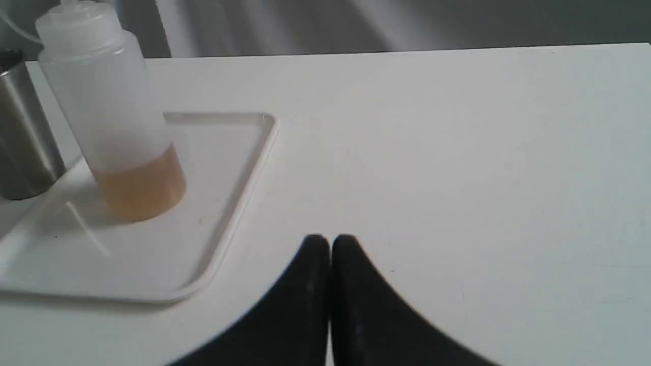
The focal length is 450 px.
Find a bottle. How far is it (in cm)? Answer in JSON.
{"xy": [91, 61], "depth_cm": 31.1}
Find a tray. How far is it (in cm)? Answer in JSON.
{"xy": [75, 254], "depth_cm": 36.2}
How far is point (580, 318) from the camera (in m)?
0.294
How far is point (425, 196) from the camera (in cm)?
40.0
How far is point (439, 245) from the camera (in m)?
0.352
